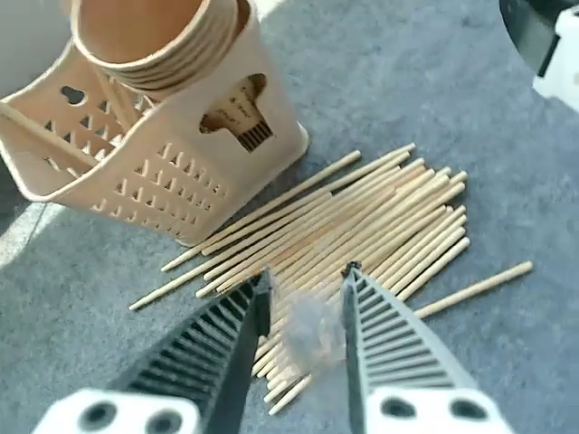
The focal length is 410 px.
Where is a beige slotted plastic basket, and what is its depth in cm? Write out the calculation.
Pixel: (172, 178)
Edge pixels: (21, 189), (281, 83)
Size in the image = √((281 - 21)² + (189 - 83)²) = 281 px
True size ≈ 15.3 cm
Distance from the camera = focal length × true size / size in the image = 410 × 15.3 / 281 = 22.3 cm
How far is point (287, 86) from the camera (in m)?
0.374
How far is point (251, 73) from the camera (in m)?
0.218
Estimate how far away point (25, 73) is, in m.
0.414
